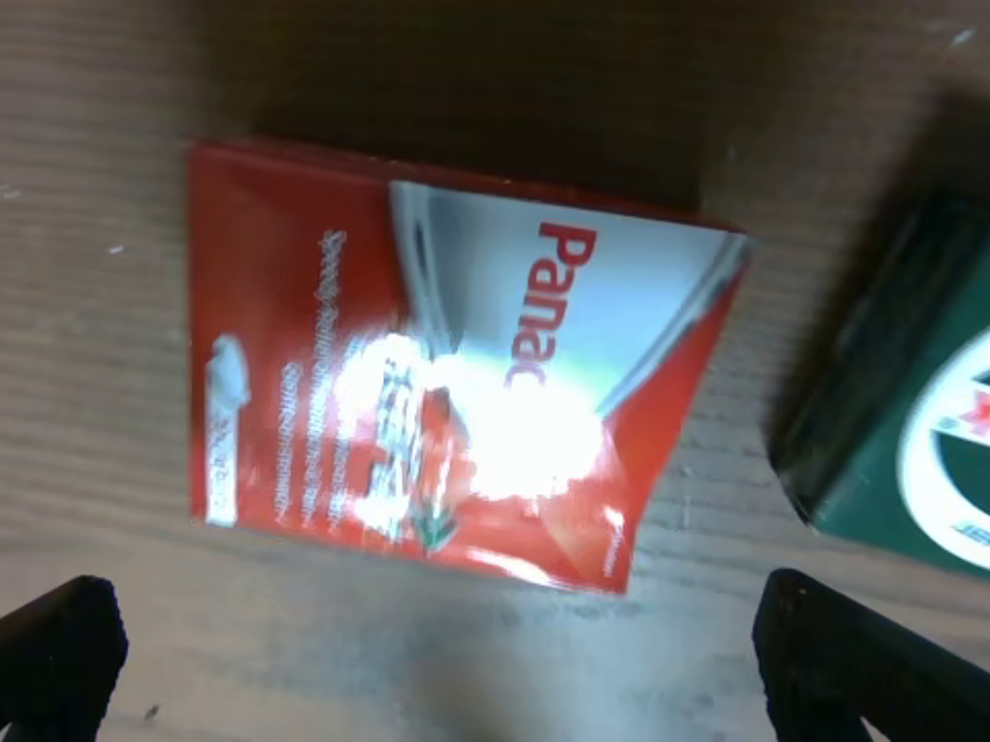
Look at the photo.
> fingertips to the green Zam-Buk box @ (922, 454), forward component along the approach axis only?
3cm or so.
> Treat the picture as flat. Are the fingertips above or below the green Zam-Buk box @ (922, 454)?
The fingertips appear below the green Zam-Buk box @ (922, 454) in the picture.
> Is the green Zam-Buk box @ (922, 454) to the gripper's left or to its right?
The green Zam-Buk box @ (922, 454)? right.
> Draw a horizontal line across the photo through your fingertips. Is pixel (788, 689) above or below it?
Pixel (788, 689) appears below the fingertips in the photo.
